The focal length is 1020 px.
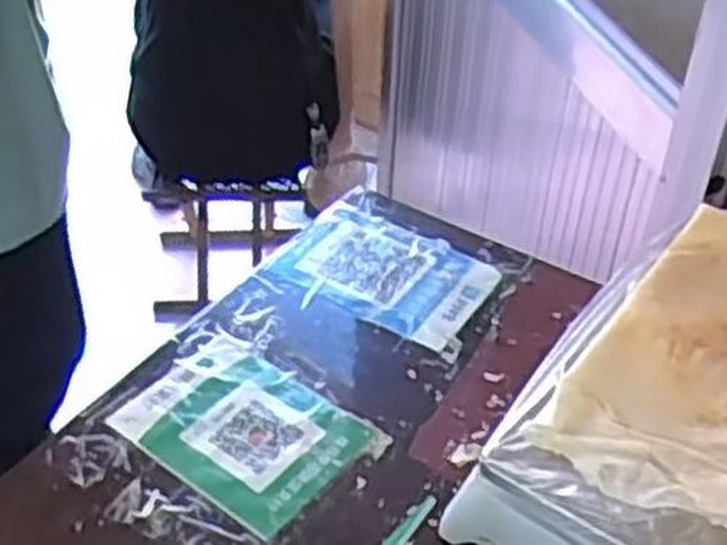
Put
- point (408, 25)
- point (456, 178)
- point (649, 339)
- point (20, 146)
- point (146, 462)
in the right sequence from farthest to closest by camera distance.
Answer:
point (456, 178), point (408, 25), point (20, 146), point (146, 462), point (649, 339)

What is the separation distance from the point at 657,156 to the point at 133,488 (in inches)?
23.33

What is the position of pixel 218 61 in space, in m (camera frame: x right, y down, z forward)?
(-0.244, -0.356, 1.724)

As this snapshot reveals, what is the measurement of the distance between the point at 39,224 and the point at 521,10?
0.627m

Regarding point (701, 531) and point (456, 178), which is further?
point (456, 178)

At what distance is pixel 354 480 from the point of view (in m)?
0.779

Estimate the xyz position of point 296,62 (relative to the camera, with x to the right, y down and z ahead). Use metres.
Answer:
(-0.117, -0.366, 1.780)

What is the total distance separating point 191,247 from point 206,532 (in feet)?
4.508

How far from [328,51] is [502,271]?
107.7 cm

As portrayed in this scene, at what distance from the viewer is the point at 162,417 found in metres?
0.811

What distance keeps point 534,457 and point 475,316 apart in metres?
0.303

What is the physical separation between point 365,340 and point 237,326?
0.113m

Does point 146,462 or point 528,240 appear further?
point 528,240

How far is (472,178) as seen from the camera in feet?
6.611

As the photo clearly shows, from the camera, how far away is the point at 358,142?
84.37 inches

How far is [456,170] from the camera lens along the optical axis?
2.013 meters

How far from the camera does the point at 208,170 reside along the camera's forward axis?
183.2 centimetres

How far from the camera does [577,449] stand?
63.4cm

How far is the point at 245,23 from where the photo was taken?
1.729 metres

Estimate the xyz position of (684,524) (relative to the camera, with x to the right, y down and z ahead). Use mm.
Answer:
(186, 146, 586)

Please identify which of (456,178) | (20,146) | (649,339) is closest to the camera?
(649,339)

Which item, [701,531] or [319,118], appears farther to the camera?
[319,118]

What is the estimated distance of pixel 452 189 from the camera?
6.737ft
